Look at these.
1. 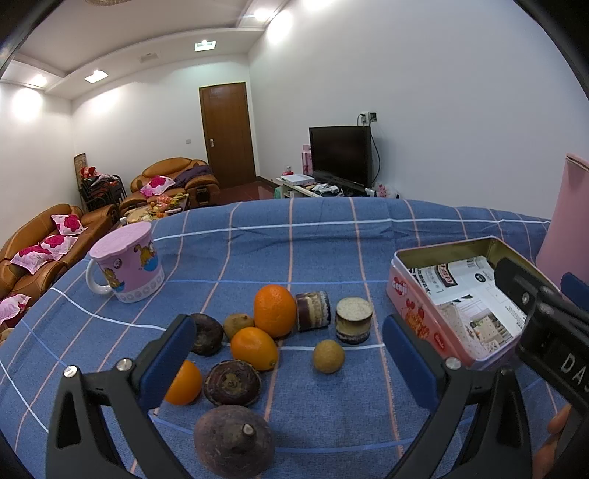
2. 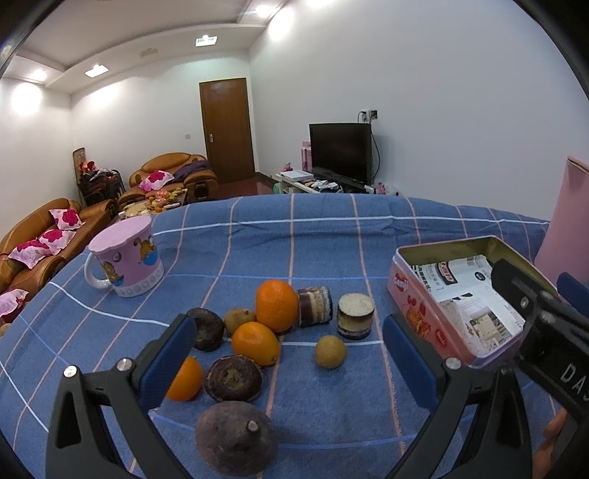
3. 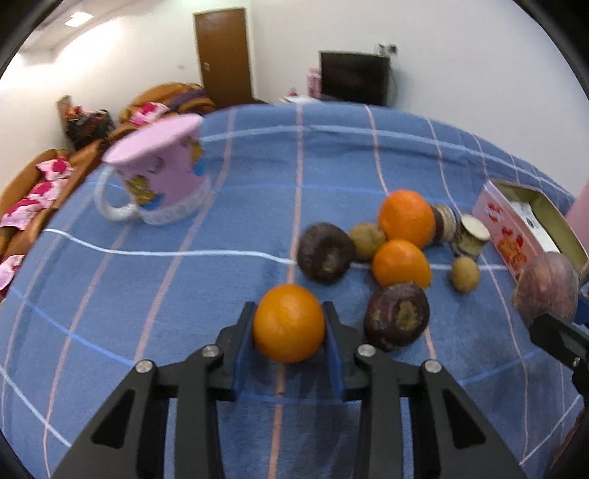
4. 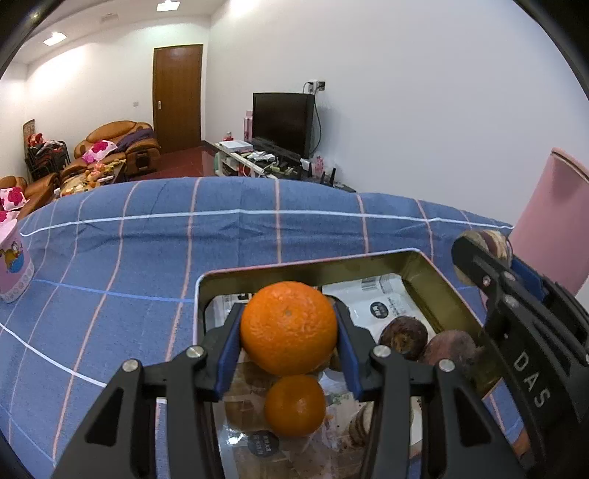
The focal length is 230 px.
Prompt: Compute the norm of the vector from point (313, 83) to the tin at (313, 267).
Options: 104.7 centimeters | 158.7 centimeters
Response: 158.7 centimeters

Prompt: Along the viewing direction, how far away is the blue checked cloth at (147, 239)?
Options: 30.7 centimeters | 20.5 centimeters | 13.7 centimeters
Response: 20.5 centimeters

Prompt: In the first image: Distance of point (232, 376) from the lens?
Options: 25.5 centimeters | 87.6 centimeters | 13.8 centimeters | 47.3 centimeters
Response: 13.8 centimeters

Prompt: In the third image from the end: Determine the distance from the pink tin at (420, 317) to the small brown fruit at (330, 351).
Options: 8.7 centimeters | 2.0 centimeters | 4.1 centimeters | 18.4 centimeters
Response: 8.7 centimeters

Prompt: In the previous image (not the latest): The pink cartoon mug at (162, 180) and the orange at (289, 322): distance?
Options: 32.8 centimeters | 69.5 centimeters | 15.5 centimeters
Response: 15.5 centimeters

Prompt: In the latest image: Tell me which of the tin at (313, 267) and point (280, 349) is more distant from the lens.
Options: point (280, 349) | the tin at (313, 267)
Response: the tin at (313, 267)

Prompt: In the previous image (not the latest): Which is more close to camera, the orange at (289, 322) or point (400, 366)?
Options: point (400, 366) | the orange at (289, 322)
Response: point (400, 366)

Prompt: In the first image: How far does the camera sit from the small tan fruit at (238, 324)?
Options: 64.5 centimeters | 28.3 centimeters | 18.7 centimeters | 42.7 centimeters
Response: 18.7 centimeters

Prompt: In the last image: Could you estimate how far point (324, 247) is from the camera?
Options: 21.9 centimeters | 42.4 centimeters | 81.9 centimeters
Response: 21.9 centimeters

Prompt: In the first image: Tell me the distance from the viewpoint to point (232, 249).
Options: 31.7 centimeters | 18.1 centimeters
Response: 31.7 centimeters

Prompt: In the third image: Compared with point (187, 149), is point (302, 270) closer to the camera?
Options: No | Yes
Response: Yes

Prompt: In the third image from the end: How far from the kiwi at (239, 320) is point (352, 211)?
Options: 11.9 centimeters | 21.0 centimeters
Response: 21.0 centimeters

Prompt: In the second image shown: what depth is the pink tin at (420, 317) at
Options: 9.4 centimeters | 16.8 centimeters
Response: 16.8 centimeters

